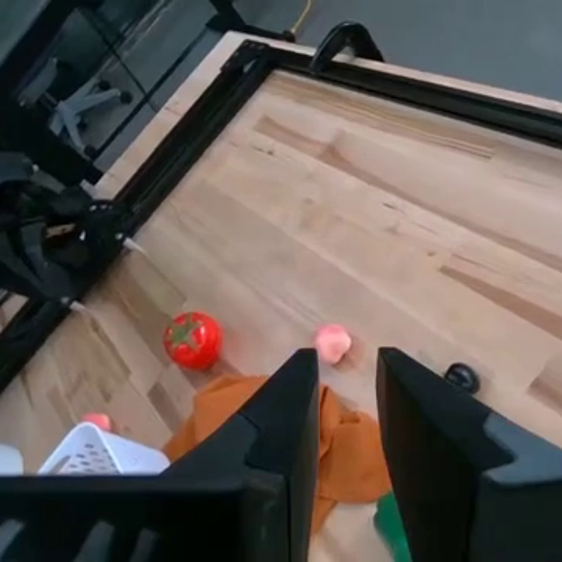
- Estimate the red tomato's real width, not how big it looks in the image.
- Around 2.1 in across.
- Tell me how far it is between the white perforated plastic container located at <92, 451> and the red tomato located at <192, 336>.
- About 5.0 in, straight-line.
- From where this photo was taken, how far away is the red tomato?
- Roughly 18.6 in from the viewpoint.
